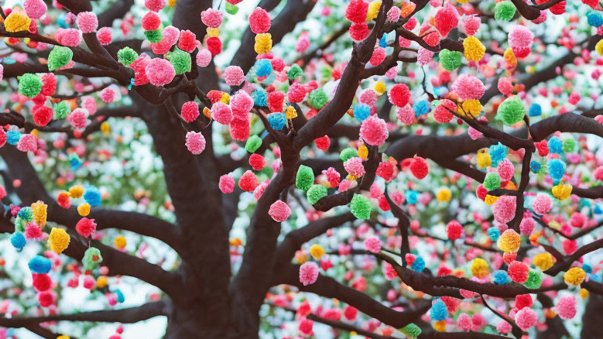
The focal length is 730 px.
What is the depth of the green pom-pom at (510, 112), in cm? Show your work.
Edges: (511, 95), (511, 125)
Physical size ~ 15.9 cm
Size in the image = 125 - 95 = 30 px
Distance from the camera = focal length * physical size / size in the image = 730 * 15.9 / 30 = 386.9 cm
